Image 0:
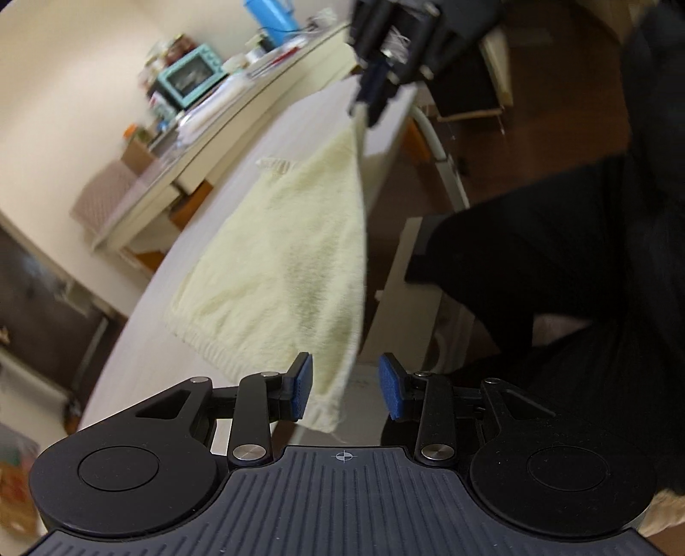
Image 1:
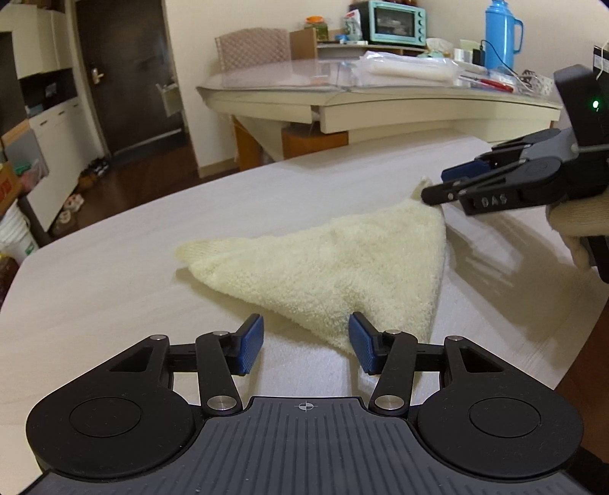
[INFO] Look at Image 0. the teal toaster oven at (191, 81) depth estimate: 153.1 cm
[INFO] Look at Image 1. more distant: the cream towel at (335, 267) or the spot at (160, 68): The spot at (160, 68)
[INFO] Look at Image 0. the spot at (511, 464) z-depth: 5.0 cm
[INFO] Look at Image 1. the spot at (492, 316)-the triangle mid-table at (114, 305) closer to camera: The spot at (492, 316)
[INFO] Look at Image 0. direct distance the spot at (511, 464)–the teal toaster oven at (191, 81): 218.7 cm
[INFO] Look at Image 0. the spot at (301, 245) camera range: 25.2 cm
